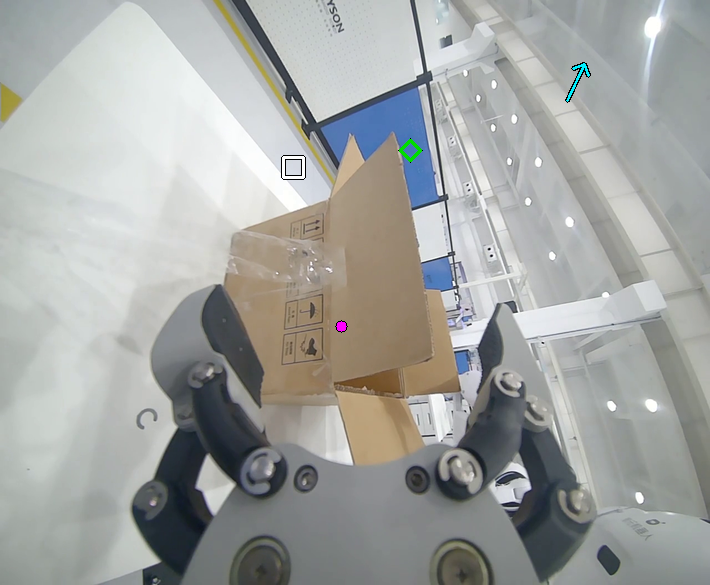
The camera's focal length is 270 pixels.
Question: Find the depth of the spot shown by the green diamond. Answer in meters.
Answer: 2.68

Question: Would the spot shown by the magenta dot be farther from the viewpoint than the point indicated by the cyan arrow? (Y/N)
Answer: N

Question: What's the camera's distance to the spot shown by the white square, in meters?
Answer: 2.04

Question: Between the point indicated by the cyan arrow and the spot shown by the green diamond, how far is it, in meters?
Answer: 4.61

